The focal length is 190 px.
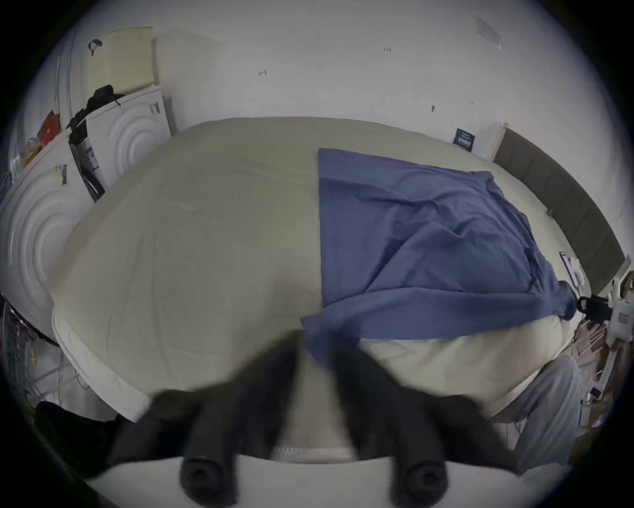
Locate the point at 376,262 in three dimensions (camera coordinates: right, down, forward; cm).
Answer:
(7.1, 0.9, 21.8)

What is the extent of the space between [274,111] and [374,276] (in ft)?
3.519

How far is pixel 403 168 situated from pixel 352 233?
272 mm

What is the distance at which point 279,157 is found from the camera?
0.391 m

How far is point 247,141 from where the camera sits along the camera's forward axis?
1.586ft

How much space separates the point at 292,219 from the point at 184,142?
28.23 inches

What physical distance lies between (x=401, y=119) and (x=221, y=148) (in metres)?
0.974

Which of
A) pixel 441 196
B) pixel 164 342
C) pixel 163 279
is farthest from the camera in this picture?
pixel 441 196

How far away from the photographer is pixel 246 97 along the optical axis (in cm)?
74.7

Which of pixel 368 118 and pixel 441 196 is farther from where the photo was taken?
pixel 368 118

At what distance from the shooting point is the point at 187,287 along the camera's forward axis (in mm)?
187

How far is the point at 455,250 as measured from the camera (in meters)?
0.219

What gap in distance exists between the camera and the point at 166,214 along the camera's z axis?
264mm

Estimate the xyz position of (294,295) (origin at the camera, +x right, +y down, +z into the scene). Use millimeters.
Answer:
(-24, 42, 190)

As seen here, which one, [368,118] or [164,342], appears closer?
[164,342]

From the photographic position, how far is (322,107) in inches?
32.10

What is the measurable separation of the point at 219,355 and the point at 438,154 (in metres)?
0.852

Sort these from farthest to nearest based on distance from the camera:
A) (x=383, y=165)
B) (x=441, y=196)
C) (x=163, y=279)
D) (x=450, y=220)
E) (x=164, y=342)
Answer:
1. (x=383, y=165)
2. (x=441, y=196)
3. (x=450, y=220)
4. (x=163, y=279)
5. (x=164, y=342)

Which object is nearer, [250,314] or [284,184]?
[250,314]

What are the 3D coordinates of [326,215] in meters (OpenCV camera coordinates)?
(0.013, -0.057, 0.267)

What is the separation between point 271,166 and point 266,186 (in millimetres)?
85

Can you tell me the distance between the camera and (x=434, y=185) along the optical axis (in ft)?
1.149

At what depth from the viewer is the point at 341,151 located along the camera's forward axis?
0.411 metres
